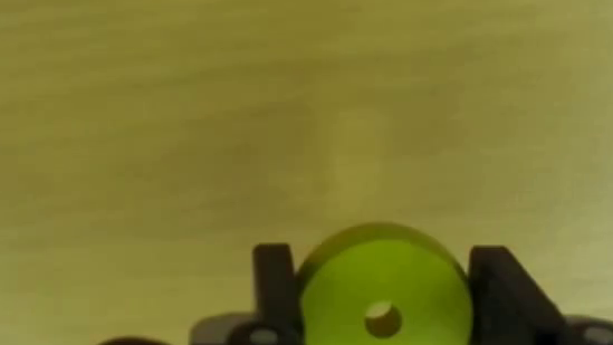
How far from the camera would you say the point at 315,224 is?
21.8cm

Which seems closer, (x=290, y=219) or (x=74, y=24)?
(x=74, y=24)

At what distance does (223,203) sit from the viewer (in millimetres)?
214

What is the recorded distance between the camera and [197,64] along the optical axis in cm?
20.0

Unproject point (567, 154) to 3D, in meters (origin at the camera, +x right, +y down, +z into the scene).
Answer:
(0.066, -0.004, 0.216)

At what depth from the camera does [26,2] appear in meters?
0.19

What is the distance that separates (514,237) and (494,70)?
0.05 meters

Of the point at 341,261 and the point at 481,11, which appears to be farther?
the point at 481,11

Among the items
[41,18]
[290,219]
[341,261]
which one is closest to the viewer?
[341,261]

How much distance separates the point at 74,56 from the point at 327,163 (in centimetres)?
6.9

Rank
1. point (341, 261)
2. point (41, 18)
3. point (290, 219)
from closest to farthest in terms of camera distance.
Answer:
point (341, 261), point (41, 18), point (290, 219)

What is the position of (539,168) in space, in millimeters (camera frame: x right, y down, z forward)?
(59, -1, 217)

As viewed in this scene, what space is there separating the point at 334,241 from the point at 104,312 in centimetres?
9.0

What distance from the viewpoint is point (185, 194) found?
0.21m

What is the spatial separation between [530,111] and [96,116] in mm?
109

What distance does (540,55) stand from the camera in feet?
0.68

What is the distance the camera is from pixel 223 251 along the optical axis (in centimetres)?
21.9

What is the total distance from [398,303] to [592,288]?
9.3 centimetres

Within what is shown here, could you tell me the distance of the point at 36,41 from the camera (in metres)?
0.19

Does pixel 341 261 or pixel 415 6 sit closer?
pixel 341 261

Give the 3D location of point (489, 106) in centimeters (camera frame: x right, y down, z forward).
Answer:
(4.5, -1.6, 21.0)

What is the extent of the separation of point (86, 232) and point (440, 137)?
0.313 feet

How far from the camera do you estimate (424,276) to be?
160mm
